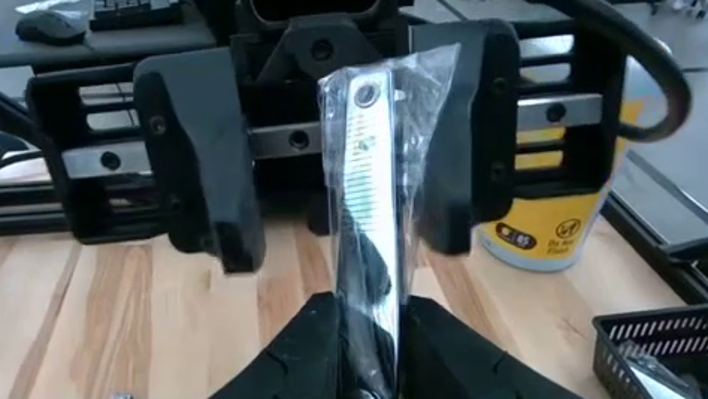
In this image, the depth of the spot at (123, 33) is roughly 82.1 cm.
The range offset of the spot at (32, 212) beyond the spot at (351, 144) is 39.8 cm.
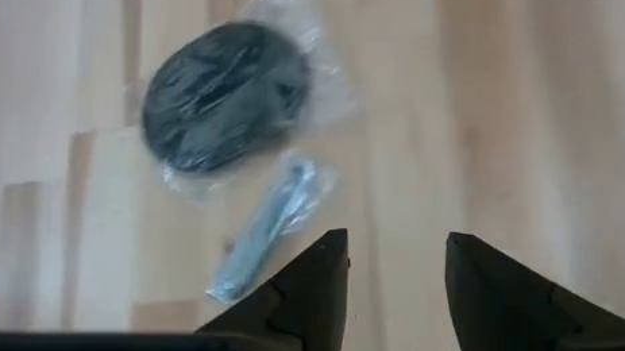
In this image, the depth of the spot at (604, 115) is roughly 20.1 cm.
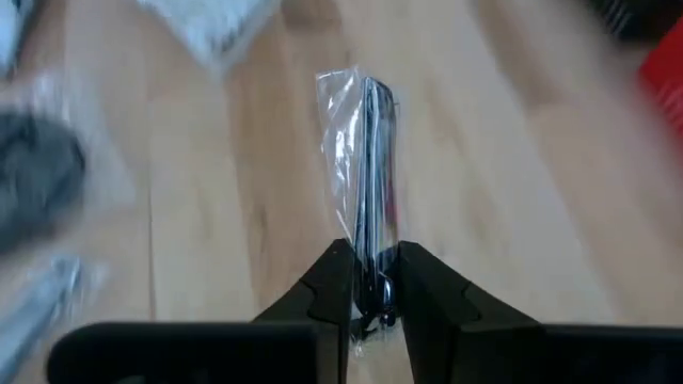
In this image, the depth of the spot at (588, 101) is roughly 22.5 cm.
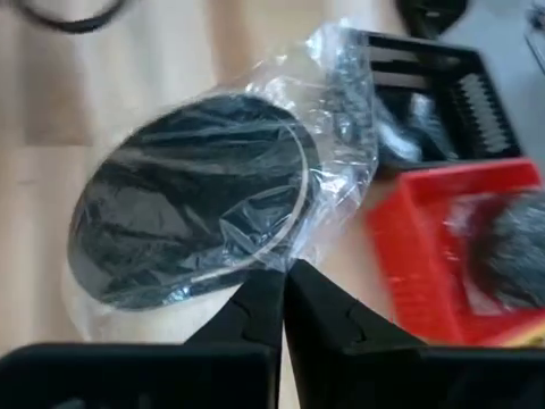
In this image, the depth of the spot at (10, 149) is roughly 19.8 cm.
